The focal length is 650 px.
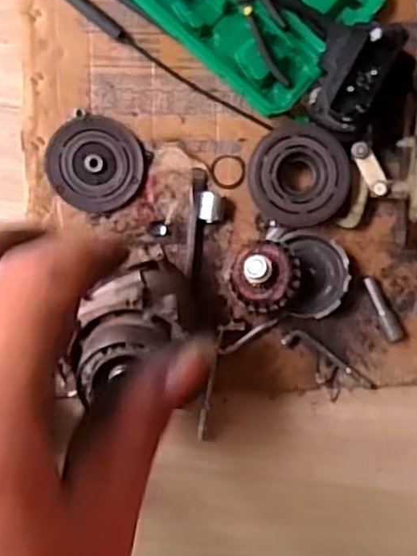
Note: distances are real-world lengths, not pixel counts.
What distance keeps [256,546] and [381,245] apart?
1.267ft

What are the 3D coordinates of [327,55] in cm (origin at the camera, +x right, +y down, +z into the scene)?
(13.0, -24.3, 69.1)

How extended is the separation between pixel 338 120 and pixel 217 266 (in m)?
0.212

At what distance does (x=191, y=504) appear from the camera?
0.750 metres

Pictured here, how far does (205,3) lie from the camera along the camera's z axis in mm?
717

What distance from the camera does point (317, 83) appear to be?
2.351 feet

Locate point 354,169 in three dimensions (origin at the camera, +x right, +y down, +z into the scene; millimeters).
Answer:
(167, -123, 721)

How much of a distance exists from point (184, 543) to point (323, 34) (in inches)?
23.84

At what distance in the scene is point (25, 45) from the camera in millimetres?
744

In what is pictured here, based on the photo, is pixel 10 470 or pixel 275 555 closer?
pixel 10 470

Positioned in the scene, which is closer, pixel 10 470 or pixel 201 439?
pixel 10 470

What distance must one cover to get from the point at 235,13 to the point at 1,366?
674mm

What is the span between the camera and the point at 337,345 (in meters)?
0.742

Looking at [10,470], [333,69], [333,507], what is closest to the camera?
[10,470]

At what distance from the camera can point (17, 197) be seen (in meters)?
0.764

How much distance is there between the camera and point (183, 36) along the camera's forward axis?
2.326 feet

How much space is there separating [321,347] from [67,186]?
34.1cm

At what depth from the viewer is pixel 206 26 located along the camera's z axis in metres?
0.712

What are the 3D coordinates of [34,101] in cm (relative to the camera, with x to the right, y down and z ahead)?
(-19.2, -19.8, 74.2)

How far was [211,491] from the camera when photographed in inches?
29.66

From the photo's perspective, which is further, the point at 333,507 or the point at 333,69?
the point at 333,507

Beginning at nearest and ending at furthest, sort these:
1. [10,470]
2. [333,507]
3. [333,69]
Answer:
[10,470] → [333,69] → [333,507]

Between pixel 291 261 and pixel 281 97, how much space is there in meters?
0.182
